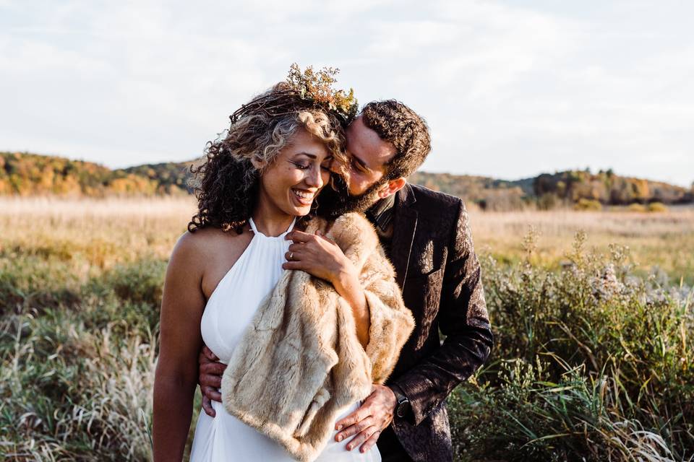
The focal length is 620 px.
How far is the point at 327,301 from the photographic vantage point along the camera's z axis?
2104mm

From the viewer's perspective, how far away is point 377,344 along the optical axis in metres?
2.16

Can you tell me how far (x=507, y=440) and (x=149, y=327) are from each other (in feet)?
13.1

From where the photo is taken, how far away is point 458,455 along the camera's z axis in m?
3.68

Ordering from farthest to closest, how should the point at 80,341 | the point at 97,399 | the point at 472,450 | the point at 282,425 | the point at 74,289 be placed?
1. the point at 74,289
2. the point at 80,341
3. the point at 97,399
4. the point at 472,450
5. the point at 282,425

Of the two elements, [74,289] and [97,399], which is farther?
[74,289]

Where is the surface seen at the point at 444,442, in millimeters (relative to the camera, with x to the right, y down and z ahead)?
(403, 876, 2562)

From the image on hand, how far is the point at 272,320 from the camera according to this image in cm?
208

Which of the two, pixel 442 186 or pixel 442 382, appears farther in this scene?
pixel 442 186

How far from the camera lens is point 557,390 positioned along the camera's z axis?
334 cm

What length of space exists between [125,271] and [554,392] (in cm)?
629

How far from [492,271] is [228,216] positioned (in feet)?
9.71

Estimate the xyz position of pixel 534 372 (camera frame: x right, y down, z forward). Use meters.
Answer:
(1.26, 0.95, 4.17)

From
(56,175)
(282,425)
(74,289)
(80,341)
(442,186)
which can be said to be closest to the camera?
(282,425)

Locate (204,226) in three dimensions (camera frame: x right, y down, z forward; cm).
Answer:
(-55, -2, 237)

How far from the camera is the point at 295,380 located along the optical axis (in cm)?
203

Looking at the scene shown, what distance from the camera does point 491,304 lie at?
4.64m

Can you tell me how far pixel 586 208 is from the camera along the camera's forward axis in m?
32.2

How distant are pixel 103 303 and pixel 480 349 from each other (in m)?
5.72

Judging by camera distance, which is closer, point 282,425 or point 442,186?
point 282,425

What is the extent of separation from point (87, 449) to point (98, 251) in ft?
21.4

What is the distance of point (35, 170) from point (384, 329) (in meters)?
36.0

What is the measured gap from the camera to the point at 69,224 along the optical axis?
45.9 ft
